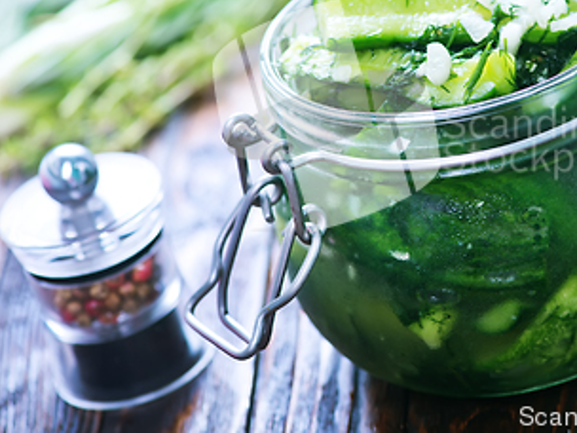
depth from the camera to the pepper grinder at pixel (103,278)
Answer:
Roughly 16.0 in from the viewpoint.
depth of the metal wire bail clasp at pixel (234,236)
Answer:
Roughly 14.4 in from the viewpoint.
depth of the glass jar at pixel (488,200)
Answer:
Roughly 14.0 in from the viewpoint.
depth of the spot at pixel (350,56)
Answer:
Roughly 14.6 in from the viewpoint.
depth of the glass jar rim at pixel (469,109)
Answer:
Roughly 13.5 in from the viewpoint.
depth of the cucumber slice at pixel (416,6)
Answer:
Roughly 14.8 in from the viewpoint.
